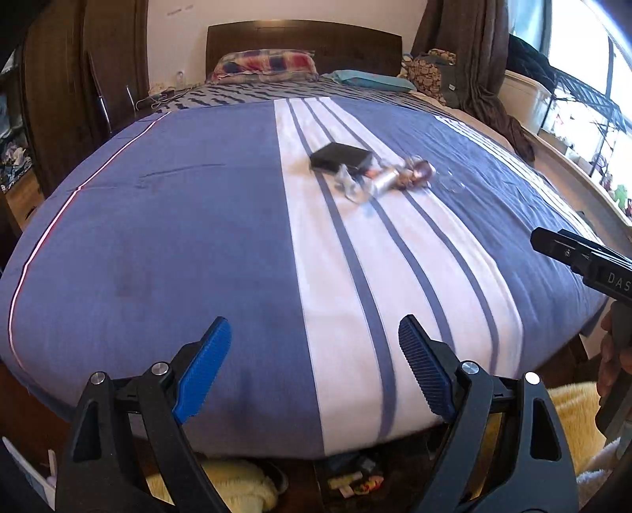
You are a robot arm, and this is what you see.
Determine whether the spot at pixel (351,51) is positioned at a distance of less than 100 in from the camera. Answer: yes
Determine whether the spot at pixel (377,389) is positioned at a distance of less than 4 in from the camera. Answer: no
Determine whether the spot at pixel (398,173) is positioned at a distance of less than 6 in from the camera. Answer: no
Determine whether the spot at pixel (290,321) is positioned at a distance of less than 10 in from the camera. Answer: yes
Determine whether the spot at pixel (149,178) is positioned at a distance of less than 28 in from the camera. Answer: yes
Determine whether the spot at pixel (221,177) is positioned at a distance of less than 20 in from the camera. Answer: yes
